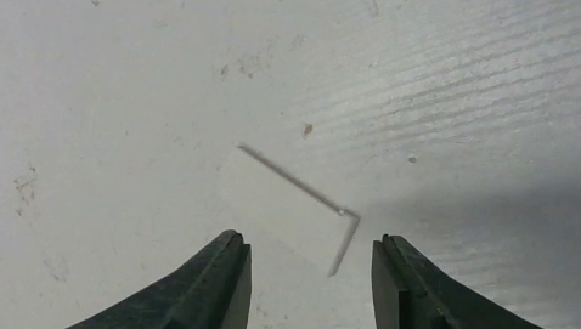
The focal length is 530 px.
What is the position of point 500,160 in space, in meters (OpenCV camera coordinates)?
(0.066, -0.001, 0.162)

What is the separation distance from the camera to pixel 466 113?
16.6 cm

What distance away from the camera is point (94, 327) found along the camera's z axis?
8.1 centimetres

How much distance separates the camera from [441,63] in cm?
16.9

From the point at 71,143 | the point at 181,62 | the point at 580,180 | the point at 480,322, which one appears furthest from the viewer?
the point at 71,143

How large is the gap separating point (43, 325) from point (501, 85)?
304 millimetres

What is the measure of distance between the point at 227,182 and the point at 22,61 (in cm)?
15.8

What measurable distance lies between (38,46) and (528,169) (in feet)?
0.840

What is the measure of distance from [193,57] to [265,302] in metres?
0.109

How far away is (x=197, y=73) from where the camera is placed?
229mm

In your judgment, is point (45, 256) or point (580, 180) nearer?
point (580, 180)

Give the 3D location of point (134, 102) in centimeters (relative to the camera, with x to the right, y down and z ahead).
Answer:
(-7.3, -2.9, 25.4)

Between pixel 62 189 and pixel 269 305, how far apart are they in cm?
14.6

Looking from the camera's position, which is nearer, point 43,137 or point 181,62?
point 181,62

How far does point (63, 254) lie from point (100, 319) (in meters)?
0.243

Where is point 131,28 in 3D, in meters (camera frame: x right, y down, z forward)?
(-0.073, -0.063, 0.249)

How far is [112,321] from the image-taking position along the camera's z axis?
0.278ft

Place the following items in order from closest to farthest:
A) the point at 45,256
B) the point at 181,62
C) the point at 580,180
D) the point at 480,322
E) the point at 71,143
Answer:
the point at 480,322, the point at 580,180, the point at 181,62, the point at 71,143, the point at 45,256

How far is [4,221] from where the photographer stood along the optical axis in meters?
0.338

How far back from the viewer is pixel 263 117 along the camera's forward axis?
212 mm

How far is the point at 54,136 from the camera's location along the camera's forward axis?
0.295 m

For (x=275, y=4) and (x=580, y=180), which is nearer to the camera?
(x=580, y=180)

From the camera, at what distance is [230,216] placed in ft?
0.753
